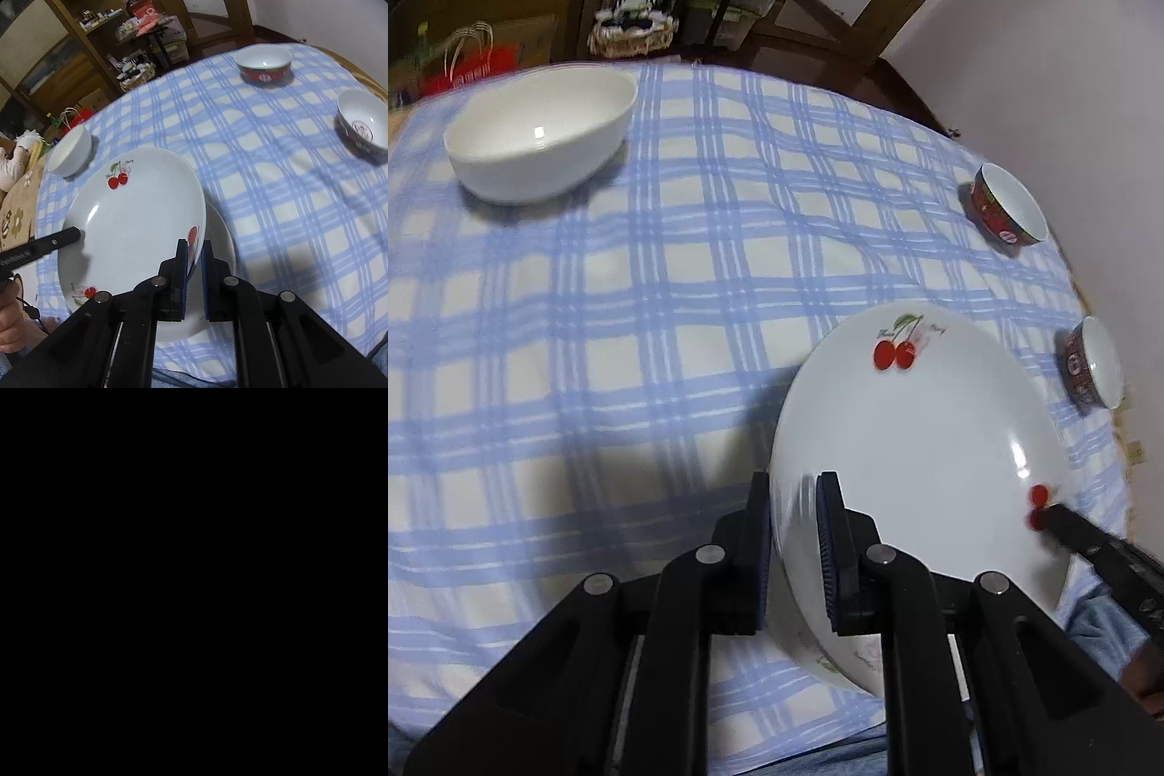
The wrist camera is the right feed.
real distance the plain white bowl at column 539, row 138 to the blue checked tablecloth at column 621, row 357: 19.6 cm
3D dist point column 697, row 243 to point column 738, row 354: 7.6 cm
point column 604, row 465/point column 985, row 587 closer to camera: point column 985, row 587
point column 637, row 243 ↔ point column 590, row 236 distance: 3.2 cm
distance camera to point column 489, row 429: 14.4 cm
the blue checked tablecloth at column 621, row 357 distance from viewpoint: 18.1 cm
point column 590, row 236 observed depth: 19.3 cm
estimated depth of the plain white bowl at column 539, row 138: 18.4 cm
